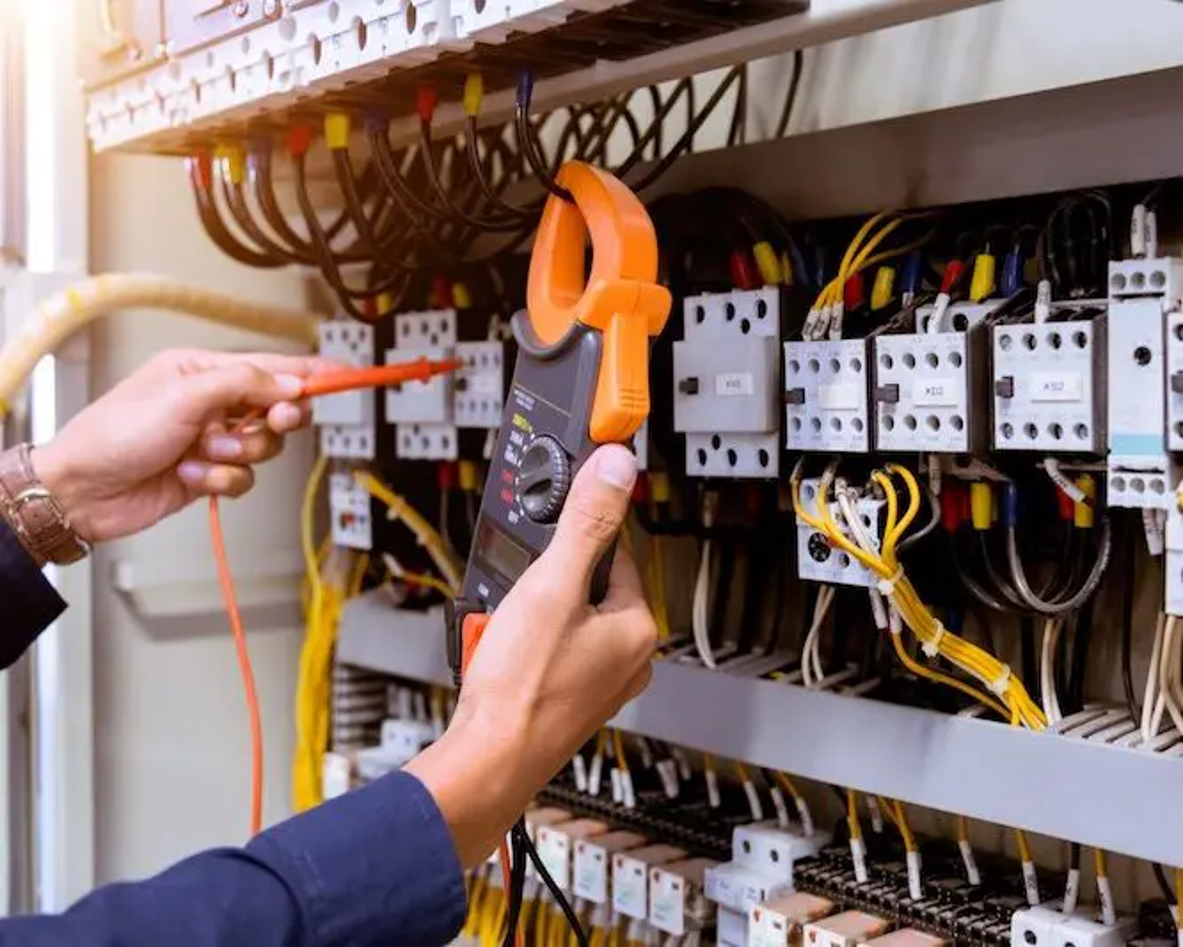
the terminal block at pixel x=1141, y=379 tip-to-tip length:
105 mm
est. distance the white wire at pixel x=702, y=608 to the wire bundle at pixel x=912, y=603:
174 mm
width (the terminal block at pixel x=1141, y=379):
31 mm
